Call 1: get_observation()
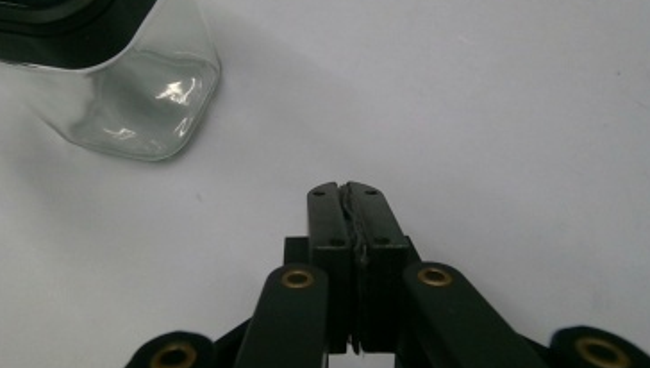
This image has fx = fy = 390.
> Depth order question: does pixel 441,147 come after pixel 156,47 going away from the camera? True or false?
False.
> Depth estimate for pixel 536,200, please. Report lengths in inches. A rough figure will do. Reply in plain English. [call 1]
The distance from the camera to pixel 536,200 is 7 inches.
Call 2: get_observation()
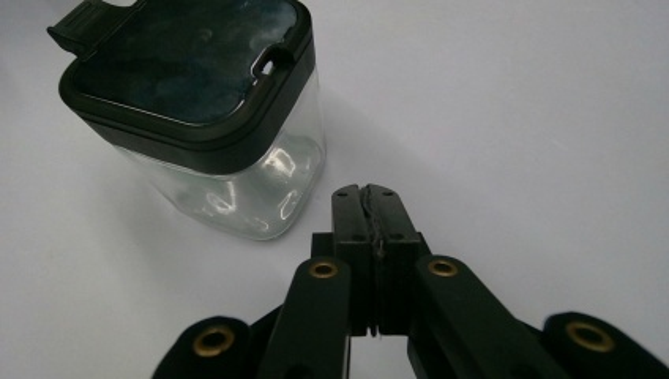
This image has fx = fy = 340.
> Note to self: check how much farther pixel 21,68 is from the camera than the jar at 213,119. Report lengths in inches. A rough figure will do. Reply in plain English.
The distance from the camera to pixel 21,68 exceeds that to the jar at 213,119 by 6 inches.
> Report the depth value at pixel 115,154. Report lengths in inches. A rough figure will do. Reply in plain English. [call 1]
The depth of pixel 115,154 is 7 inches.
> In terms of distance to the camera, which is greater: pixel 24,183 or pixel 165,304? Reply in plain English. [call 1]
Of the pair pixel 24,183 and pixel 165,304, the one farther out is pixel 24,183.
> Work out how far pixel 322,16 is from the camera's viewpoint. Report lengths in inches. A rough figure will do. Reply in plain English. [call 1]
Looking through the camera, pixel 322,16 is about 9 inches away.
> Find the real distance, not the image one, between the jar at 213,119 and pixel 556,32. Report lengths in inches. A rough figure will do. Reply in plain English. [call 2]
A string stretched from the jar at 213,119 to pixel 556,32 would measure 10 inches.
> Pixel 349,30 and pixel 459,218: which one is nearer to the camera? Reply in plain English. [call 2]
Pixel 349,30 and pixel 459,218 differ in depth, and the closer of them is pixel 459,218.
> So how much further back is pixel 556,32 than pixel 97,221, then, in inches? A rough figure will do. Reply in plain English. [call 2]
Pixel 556,32 is farther from the camera than pixel 97,221 by 2 inches.
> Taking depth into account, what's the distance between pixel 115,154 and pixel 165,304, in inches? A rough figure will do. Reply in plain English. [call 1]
The straight-line distance between pixel 115,154 and pixel 165,304 is 3 inches.
